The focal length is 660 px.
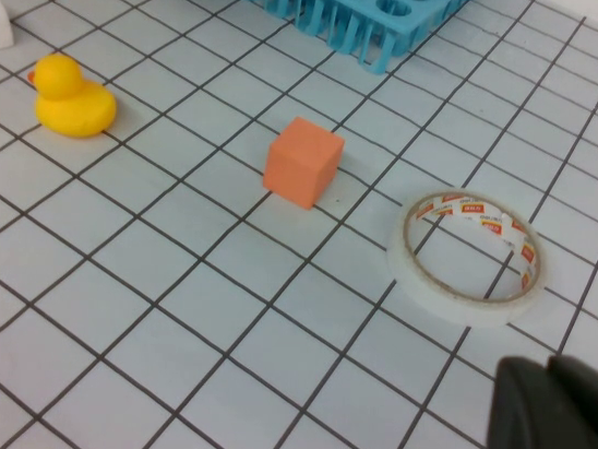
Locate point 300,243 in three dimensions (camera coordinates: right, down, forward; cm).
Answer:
(0.1, 1.1, 40.5)

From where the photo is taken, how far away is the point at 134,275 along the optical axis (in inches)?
14.55

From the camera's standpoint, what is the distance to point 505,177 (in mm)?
477

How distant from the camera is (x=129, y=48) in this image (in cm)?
49.2

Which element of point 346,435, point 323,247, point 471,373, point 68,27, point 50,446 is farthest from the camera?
point 68,27

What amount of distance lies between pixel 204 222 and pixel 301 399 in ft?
0.409

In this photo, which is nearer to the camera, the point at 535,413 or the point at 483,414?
the point at 535,413

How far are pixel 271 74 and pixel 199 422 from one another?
278 mm

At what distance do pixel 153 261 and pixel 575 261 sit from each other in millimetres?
271

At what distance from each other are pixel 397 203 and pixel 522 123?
0.146 metres

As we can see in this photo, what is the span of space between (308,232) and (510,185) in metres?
0.159

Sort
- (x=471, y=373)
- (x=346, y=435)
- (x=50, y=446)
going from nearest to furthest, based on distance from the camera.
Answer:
(x=50, y=446)
(x=346, y=435)
(x=471, y=373)

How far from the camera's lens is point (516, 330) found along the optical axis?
39.6 centimetres

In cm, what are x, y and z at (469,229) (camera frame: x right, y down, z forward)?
(11.2, 0.4, 43.9)

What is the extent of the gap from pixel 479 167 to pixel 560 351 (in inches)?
5.70

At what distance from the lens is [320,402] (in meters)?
0.343

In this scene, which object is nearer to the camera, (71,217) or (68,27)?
(71,217)

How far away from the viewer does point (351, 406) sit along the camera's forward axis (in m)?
0.345

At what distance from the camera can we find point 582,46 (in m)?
0.603

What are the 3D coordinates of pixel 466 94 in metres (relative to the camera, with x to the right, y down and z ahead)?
(0.132, -0.103, 0.530)

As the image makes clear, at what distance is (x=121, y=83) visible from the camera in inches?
18.36

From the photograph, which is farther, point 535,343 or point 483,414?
point 535,343

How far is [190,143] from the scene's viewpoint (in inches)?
17.39
